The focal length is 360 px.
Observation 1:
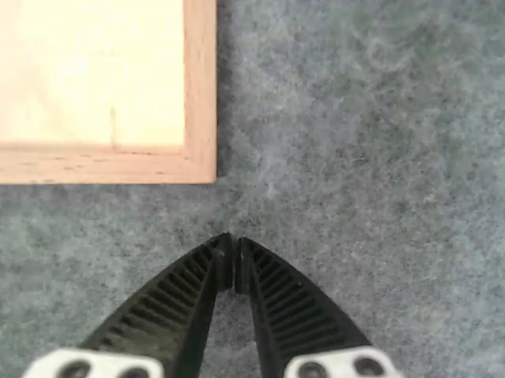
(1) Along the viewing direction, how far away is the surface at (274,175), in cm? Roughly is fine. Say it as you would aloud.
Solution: twelve centimetres
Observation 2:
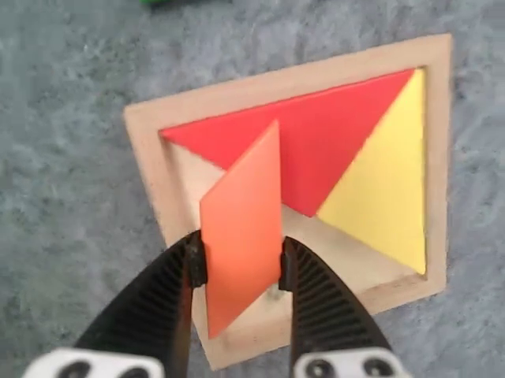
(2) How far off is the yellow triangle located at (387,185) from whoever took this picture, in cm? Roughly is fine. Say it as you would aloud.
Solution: sixteen centimetres
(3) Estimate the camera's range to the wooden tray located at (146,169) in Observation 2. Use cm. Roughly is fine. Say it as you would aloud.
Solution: thirteen centimetres
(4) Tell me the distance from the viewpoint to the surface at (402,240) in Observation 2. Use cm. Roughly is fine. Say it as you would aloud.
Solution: eighteen centimetres
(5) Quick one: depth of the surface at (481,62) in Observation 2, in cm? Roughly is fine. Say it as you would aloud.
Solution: sixteen centimetres
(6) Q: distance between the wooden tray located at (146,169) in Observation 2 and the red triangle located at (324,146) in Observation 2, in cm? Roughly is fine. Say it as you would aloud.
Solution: seven centimetres
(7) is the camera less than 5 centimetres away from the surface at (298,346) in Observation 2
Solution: no
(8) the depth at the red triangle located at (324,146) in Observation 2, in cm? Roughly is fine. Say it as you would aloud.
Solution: fifteen centimetres
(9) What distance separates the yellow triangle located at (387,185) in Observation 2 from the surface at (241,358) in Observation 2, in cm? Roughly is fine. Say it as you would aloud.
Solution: eleven centimetres
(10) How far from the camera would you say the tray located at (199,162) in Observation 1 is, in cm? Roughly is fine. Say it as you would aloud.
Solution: eleven centimetres
